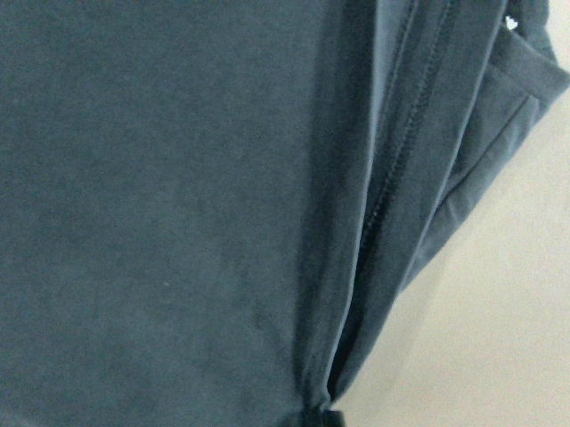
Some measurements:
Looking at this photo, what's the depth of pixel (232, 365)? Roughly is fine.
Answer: 7 in
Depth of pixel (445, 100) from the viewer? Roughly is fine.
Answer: 7 in
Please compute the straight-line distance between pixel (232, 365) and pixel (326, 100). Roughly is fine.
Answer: 5 in
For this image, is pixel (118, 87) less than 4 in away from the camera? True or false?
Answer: false
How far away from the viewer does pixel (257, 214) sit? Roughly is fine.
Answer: 7 in
